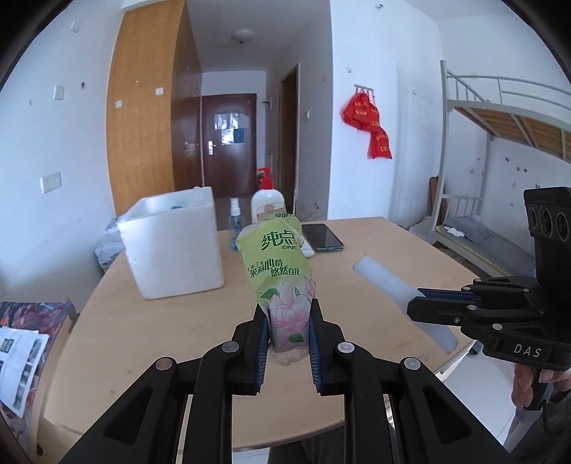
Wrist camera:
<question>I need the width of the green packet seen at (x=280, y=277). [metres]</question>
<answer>I'd say 0.030 m.</answer>
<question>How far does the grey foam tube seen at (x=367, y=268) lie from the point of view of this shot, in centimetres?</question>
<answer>Its depth is about 15.9 cm.</answer>
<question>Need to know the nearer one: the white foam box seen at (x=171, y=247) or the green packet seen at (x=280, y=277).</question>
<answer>The green packet, by the look of it.</answer>
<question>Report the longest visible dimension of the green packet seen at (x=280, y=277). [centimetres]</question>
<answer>I'd put the green packet seen at (x=280, y=277) at 7.5 cm.</answer>
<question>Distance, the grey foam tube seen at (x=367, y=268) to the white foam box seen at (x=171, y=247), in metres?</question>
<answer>0.307 m</answer>
